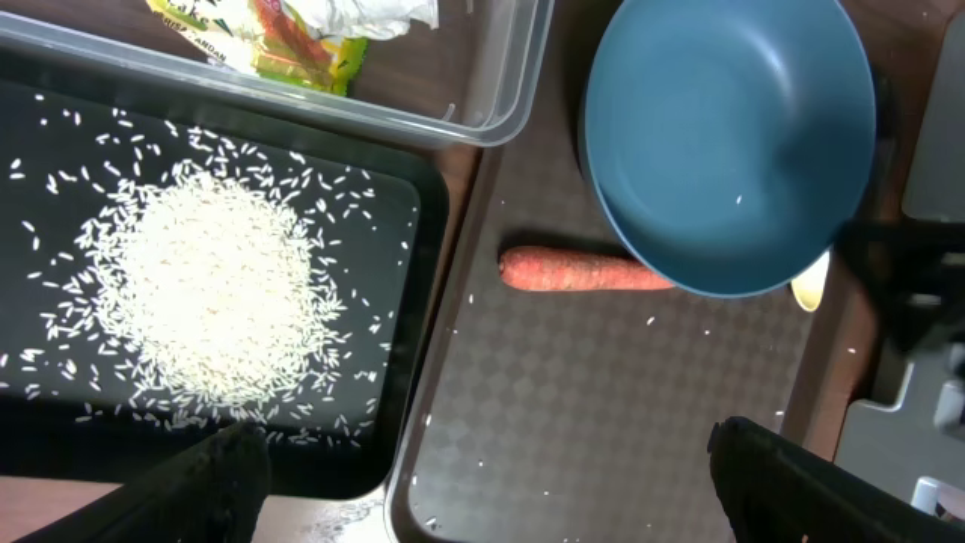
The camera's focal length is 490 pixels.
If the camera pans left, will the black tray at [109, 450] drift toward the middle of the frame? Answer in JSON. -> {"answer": "yes"}
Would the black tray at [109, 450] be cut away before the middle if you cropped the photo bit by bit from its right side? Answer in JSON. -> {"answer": "no"}
